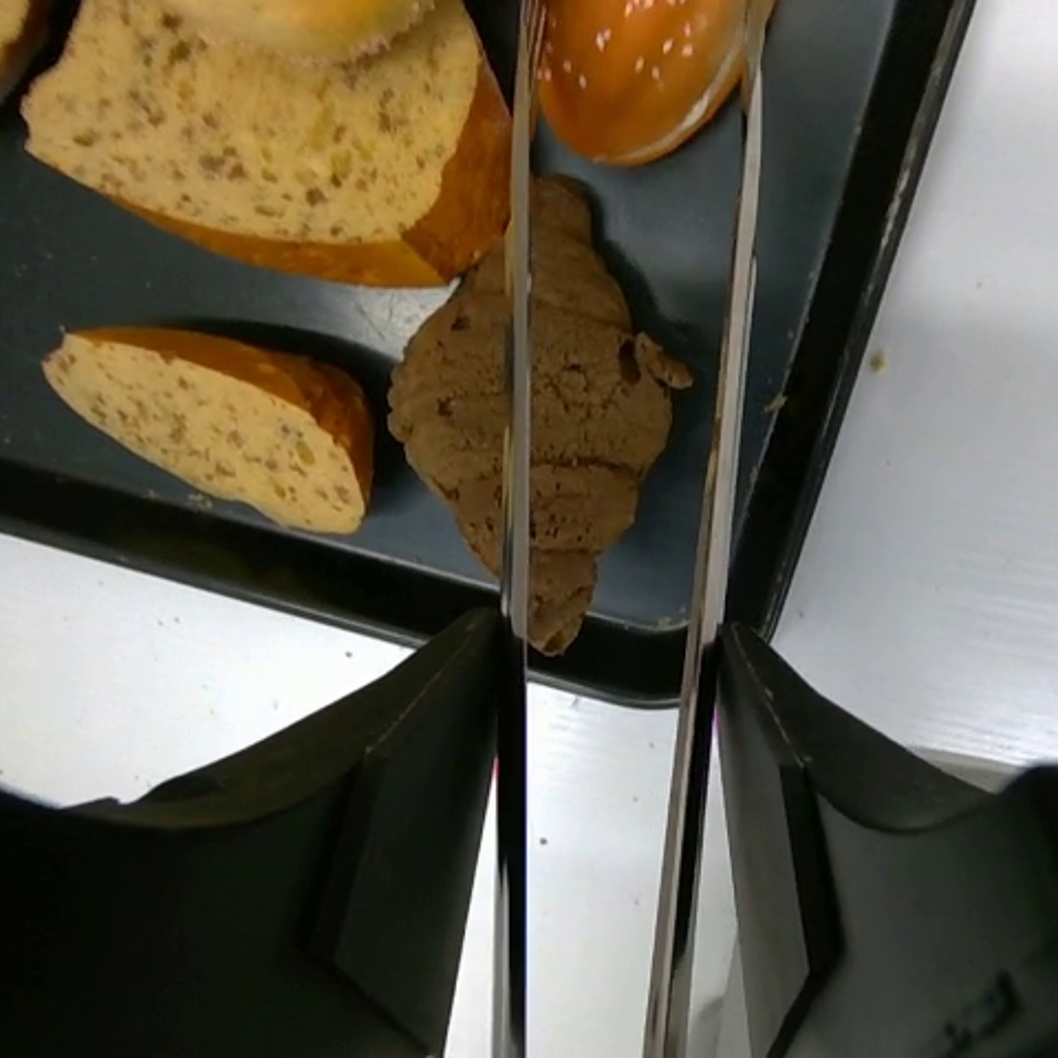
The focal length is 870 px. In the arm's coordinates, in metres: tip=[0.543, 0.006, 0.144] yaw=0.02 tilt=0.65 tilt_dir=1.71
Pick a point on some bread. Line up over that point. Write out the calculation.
Bread: pixel (261, 428)
Spot straight below the gripper: (660, 498)
Gap right in the picture ≈ -0.109 m
Gap up in the picture ≈ 0.024 m
Picture right, in the arm's axes = (cos(yaw), sin(yaw)) = (cos(0.02), sin(0.02)) = (1.000, 0.020)
Picture up, in the arm's axes = (-sin(yaw), cos(yaw)) = (-0.020, 1.000)
Move = gap right * picture right + gap up * picture up = -0.109 * (1.000, 0.020) + 0.024 * (-0.020, 1.000) = (-0.109, 0.022) m
New position = tip + move = (0.543, 0.006) + (-0.109, 0.022) = (0.434, 0.028) m
Length of the move = sqrt((-0.109)^2 + 0.022^2) = 0.111 m
Lined up before moving (within 0.02 m)? 0.111 >= 0.02, so no
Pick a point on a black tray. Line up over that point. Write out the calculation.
Black tray: pixel (36, 254)
Spot straight below the gripper: (660, 498)
Gap right in the picture ≈ -0.197 m
Gap up in the picture ≈ 0.074 m
Picture right, in the arm's axes = (cos(yaw), sin(yaw)) = (cos(0.02), sin(0.02)) = (1.000, 0.020)
Picture up, in the arm's axes = (-sin(yaw), cos(yaw)) = (-0.020, 1.000)
Move = gap right * picture right + gap up * picture up = -0.197 * (1.000, 0.020) + 0.074 * (-0.020, 1.000) = (-0.198, 0.070) m
New position = tip + move = (0.543, 0.006) + (-0.198, 0.070) = (0.345, 0.076) m
Length of the move = sqrt((-0.198)^2 + 0.070^2) = 0.210 m
Lined up before moving (within 0.02 m)? 0.210 >= 0.02, so no
